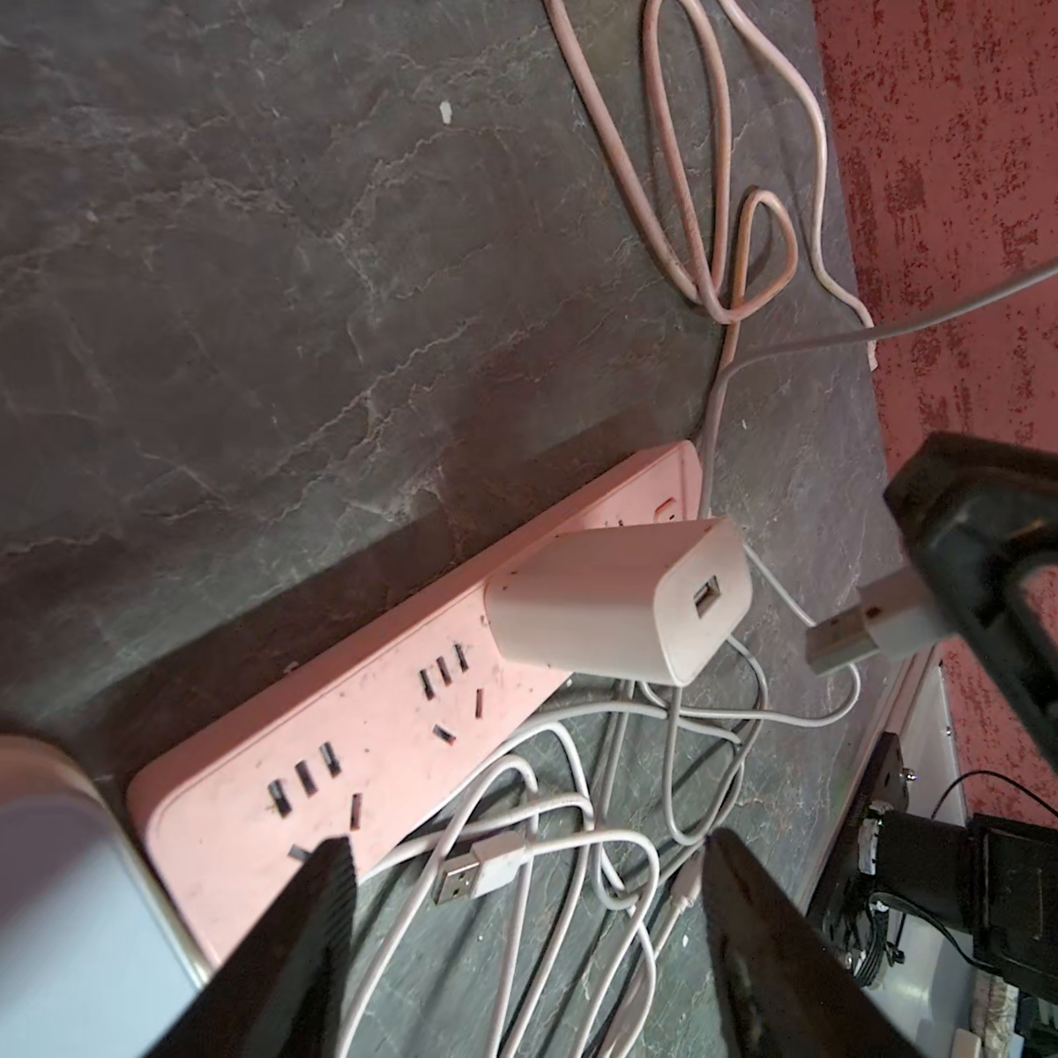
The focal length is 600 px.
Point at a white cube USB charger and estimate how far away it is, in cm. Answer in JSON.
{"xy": [618, 609], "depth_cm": 13.7}
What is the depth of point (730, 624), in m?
0.155
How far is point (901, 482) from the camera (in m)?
0.108
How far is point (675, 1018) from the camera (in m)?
0.277
